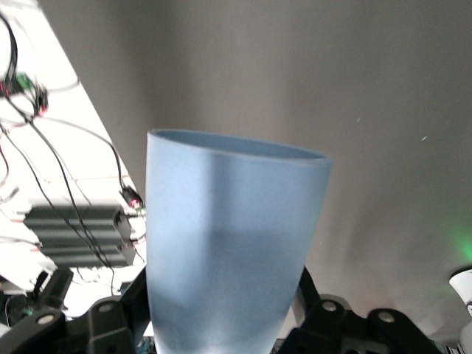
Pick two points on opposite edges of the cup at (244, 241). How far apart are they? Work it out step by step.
Actual size ≈ 6.4 cm
Opposite edges: (147, 241), (310, 241)
Size in pixels = 310 − 147 = 163 px
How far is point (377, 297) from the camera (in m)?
1.074
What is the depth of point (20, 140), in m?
0.599
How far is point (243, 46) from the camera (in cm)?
45.0
